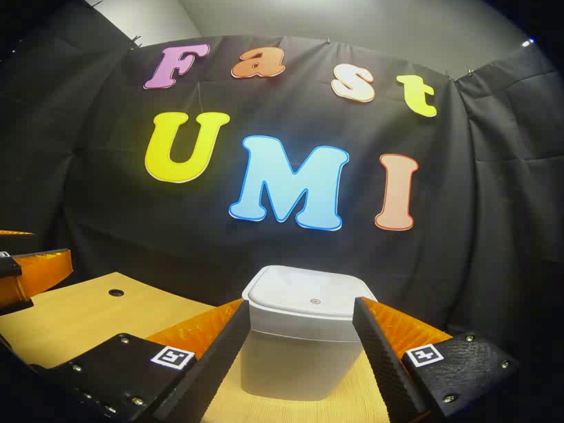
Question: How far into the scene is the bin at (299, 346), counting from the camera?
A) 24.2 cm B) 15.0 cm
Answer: A

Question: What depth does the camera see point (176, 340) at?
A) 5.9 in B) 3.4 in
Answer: B

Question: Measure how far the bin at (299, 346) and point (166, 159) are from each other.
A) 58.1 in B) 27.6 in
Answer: B

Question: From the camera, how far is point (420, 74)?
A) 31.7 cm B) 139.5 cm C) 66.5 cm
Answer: C

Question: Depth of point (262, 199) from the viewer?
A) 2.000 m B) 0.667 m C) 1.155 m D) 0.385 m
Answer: B

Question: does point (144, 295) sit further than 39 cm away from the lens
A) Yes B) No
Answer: A

